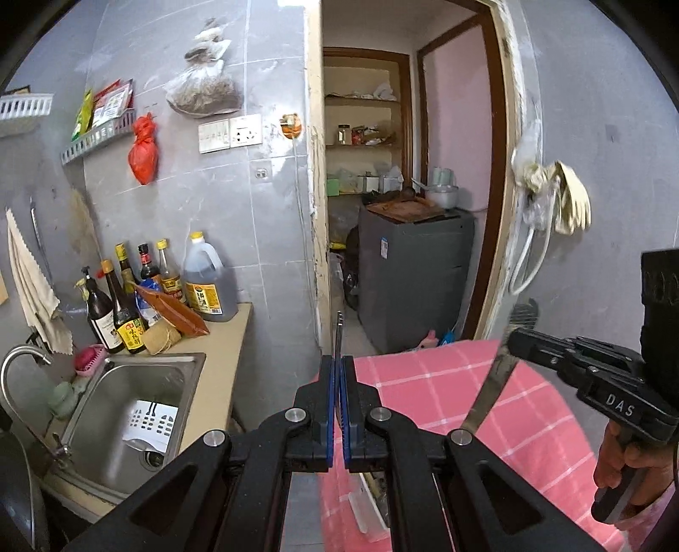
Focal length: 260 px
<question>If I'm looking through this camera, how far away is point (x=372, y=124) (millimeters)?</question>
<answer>Around 1720 millimetres.</answer>
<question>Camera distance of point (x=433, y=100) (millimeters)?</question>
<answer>Somewhere near 1297 millimetres.</answer>
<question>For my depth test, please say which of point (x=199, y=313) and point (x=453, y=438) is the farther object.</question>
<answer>It would be point (x=199, y=313).</answer>
